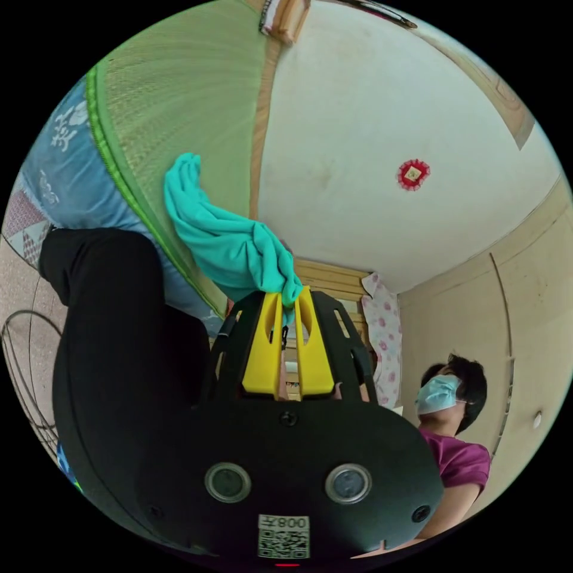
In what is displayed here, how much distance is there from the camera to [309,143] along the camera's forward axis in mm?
1143

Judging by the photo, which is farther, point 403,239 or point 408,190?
point 403,239

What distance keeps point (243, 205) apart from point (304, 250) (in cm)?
167.9

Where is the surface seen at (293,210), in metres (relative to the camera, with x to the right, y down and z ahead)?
(0.063, -1.011, 1.971)

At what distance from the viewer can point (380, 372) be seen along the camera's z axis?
2.268 metres

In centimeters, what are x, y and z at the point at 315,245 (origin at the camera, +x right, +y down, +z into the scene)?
(43.1, -74.1, 259.2)

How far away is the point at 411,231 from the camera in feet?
6.336

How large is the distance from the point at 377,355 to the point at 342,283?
1375mm

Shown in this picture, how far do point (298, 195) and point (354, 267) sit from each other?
1.869 m

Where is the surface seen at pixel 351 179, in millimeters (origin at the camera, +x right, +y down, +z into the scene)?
(657, -1159, 1438)

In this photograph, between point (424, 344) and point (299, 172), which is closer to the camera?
point (299, 172)

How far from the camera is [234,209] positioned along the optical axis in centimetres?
100.0

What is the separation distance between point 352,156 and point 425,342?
3732mm

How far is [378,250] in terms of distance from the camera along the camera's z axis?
8.208 ft

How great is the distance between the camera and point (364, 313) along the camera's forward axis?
2747 millimetres

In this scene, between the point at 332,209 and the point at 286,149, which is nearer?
the point at 286,149

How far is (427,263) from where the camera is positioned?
2554mm

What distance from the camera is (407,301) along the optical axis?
3659 mm

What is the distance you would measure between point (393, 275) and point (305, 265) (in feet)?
6.388

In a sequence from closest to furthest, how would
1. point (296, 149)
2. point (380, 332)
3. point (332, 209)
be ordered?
point (296, 149) → point (332, 209) → point (380, 332)

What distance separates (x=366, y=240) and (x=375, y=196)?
841 millimetres

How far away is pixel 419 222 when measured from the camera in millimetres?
1738

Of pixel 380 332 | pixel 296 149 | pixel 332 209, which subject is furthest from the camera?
pixel 380 332
